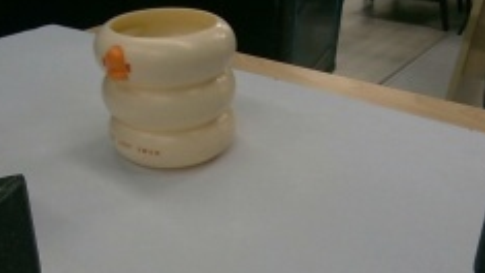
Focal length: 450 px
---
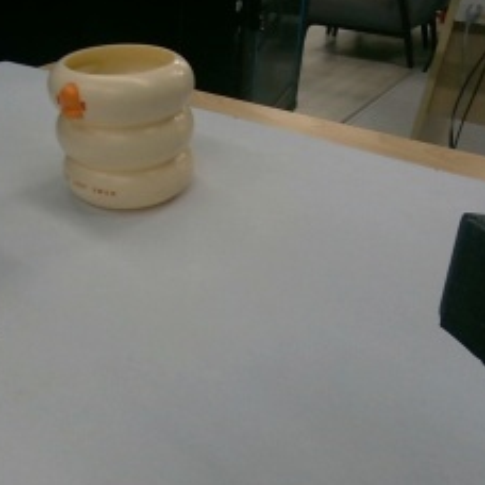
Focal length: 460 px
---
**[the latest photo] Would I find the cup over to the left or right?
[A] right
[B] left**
B

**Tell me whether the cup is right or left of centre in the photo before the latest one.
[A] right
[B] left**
B

